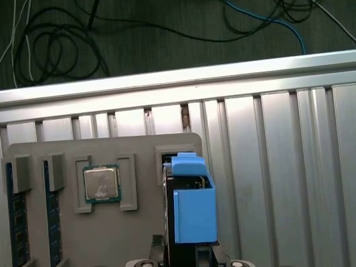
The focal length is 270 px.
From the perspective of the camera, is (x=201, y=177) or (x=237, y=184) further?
(x=237, y=184)

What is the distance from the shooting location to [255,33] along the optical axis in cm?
115.1

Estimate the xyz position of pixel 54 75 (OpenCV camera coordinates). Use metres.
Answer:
(-0.527, -0.248, 1.124)

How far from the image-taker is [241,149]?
0.291 metres

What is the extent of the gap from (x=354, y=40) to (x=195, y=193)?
1.345 metres

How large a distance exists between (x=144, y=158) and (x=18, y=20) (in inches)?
46.94

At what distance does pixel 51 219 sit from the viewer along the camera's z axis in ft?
0.841

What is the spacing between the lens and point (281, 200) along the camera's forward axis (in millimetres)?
290

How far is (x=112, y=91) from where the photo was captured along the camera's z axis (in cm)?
28.9

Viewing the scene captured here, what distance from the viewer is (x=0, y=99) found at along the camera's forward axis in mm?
283

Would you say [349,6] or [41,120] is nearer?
[41,120]

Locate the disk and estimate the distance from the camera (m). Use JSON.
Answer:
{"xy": [194, 212], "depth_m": 0.122}

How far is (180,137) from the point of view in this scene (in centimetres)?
28.2

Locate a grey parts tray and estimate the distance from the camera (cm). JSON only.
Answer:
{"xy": [140, 249], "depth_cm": 27.5}

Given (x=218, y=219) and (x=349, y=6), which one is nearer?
(x=218, y=219)

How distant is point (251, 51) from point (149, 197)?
3.367 ft

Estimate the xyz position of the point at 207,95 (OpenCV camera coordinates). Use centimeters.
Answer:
(3.2, -4.0, 29.1)

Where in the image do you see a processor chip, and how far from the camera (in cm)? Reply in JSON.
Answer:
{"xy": [100, 184], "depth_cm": 26.5}

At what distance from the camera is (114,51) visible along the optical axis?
113.0cm

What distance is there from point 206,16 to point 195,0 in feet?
0.268
